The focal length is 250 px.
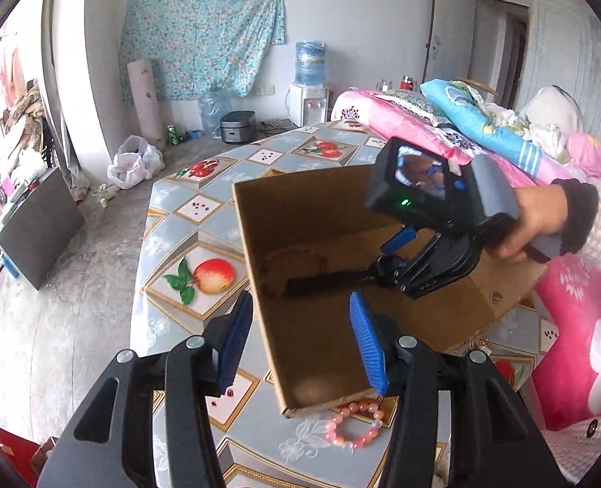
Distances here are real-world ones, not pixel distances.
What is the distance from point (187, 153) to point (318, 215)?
1670mm

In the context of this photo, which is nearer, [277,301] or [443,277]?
[443,277]

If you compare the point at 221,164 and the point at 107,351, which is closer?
the point at 221,164

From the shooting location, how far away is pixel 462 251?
0.16m

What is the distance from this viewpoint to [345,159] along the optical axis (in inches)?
20.73

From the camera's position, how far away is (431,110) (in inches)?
25.74

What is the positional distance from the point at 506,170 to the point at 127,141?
2034mm

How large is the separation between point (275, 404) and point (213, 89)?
6.789 feet

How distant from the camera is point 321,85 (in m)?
1.72

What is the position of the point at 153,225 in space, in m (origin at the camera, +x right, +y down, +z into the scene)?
(-0.247, -0.030, 0.361)

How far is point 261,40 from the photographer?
4.753ft

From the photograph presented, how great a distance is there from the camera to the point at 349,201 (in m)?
0.32

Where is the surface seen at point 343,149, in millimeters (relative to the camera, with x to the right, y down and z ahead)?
(105, -231, 563)

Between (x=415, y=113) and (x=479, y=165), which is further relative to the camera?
(x=415, y=113)

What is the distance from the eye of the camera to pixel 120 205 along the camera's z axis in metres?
1.17

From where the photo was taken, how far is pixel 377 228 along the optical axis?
14.41 inches

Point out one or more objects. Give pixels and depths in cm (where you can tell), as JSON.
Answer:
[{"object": "fruit-patterned cloth", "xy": [189, 237], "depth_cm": 34.3}, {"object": "pink bead bracelet", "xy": [355, 425]}]

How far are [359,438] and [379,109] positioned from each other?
86.2cm
